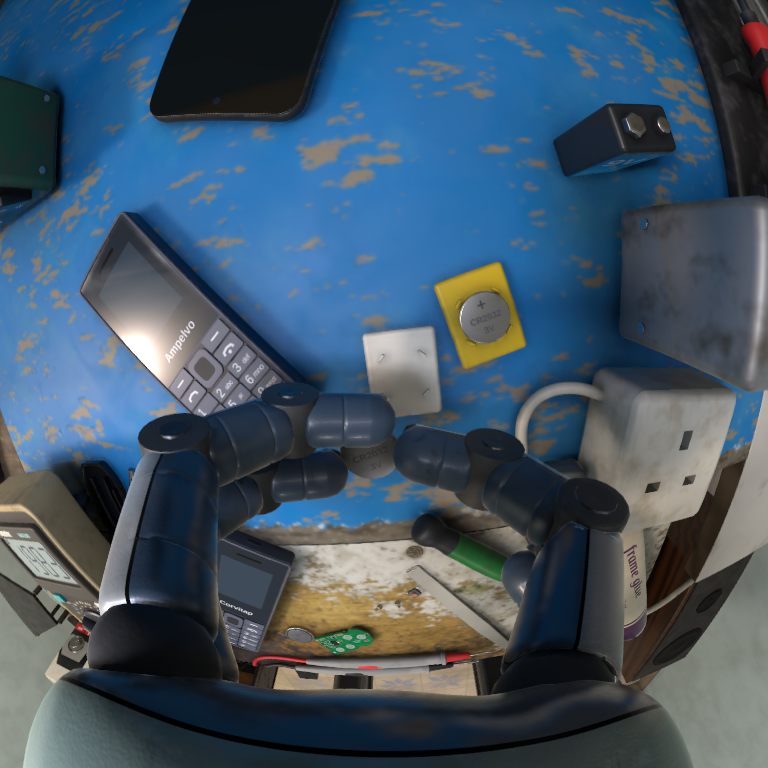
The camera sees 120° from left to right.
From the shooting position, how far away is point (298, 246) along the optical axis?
0.132 meters

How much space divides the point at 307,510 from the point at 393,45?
8.38 inches

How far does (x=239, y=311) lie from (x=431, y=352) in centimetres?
7.9

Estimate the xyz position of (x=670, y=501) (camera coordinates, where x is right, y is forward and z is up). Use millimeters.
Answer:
(129, 124, -53)

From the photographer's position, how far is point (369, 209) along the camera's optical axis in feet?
0.416

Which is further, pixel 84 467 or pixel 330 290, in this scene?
pixel 84 467

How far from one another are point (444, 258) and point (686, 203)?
92mm

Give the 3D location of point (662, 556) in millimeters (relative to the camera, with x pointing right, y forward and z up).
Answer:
(941, 894, -583)

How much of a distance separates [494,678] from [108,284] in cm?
96.7

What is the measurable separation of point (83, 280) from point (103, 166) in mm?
57

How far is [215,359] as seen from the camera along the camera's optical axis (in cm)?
13.4

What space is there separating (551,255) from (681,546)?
1.258 m

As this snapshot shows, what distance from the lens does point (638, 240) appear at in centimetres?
10.8

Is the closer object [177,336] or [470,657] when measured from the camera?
[177,336]

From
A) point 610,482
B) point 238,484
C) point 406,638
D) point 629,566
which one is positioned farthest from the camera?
point 406,638

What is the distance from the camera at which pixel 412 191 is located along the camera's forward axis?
12.4 cm

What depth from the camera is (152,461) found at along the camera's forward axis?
0.061 metres

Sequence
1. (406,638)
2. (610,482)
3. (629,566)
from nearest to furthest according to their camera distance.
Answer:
(610,482)
(629,566)
(406,638)

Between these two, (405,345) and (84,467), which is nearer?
(405,345)

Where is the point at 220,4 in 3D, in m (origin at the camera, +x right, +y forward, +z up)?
(-0.071, 0.085, 0.164)

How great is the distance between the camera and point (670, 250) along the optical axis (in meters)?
0.091

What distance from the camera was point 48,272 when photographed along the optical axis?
0.433 feet

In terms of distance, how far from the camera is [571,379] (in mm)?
146
